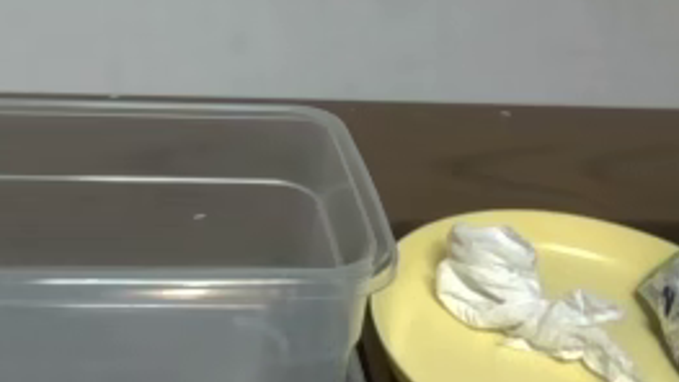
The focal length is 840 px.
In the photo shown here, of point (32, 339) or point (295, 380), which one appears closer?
point (32, 339)

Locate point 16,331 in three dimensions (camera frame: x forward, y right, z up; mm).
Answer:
(239, -96, -42)

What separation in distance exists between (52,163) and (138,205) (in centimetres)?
4.0

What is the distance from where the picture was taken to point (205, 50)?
1.943 ft

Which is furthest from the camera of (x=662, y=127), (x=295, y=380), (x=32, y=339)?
(x=662, y=127)

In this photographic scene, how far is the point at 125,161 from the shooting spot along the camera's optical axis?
0.348 metres

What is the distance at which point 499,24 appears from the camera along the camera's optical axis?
61.5cm

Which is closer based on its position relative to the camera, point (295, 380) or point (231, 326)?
point (231, 326)

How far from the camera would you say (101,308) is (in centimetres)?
23.9

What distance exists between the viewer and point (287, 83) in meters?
0.613

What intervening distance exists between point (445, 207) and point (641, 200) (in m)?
0.125

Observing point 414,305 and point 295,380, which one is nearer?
point 295,380

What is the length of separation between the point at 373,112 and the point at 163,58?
0.153 meters

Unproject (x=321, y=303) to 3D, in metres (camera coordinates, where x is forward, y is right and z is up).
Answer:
(0.246, -0.006, -0.033)

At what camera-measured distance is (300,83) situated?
24.18 inches

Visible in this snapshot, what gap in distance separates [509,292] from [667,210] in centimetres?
18.6

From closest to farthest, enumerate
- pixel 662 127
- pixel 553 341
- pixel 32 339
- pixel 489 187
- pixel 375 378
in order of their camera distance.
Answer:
pixel 32 339
pixel 375 378
pixel 553 341
pixel 489 187
pixel 662 127

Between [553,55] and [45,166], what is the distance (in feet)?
1.343

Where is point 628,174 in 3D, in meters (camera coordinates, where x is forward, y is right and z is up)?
(0.560, 0.183, 0.010)

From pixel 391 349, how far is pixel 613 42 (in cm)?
37.3

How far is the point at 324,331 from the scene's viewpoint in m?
0.255

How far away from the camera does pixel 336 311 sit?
249 mm

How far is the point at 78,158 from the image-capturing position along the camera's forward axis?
0.344 meters
